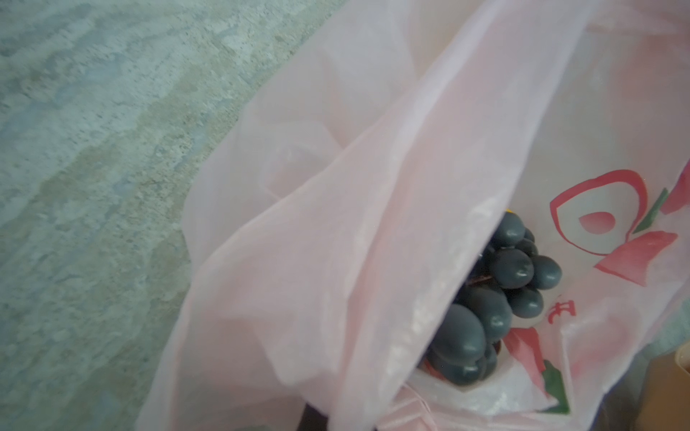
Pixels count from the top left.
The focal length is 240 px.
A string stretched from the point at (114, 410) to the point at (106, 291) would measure 1.6 inches.
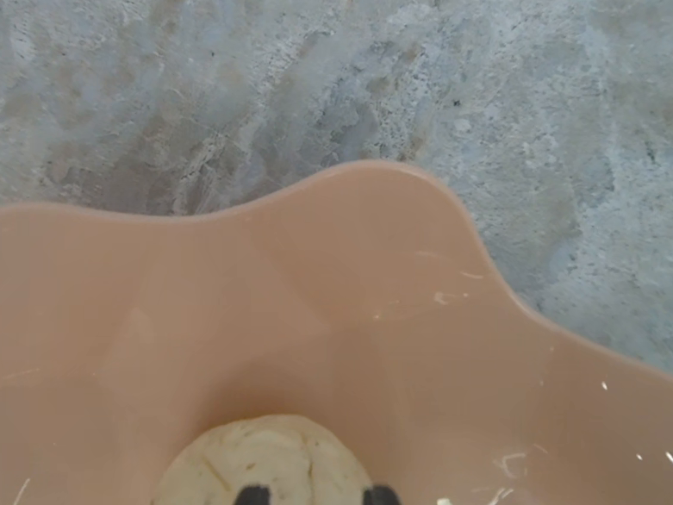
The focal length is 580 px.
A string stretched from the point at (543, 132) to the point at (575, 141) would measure 0.5 inches.
